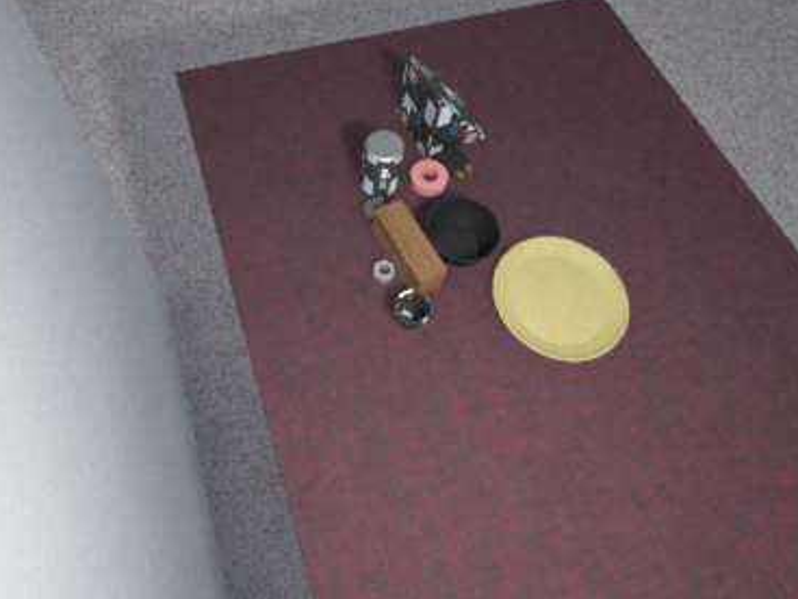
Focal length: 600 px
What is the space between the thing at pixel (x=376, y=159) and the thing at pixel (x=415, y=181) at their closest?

approx. 2.8 centimetres

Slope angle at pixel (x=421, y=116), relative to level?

approx. 89 deg

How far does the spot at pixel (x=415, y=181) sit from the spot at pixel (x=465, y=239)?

approx. 14.1 centimetres

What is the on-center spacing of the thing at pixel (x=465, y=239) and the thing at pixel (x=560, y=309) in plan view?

approx. 19.0 centimetres

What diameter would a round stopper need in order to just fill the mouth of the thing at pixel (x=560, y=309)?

approx. 21.8 centimetres

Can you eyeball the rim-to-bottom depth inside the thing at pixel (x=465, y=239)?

approx. 5.4 centimetres

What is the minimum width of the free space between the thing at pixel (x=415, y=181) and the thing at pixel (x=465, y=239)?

approx. 5.7 centimetres

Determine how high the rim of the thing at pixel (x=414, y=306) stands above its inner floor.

approx. 4.8 centimetres

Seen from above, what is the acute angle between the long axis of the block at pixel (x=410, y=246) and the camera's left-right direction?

approx. 60 deg

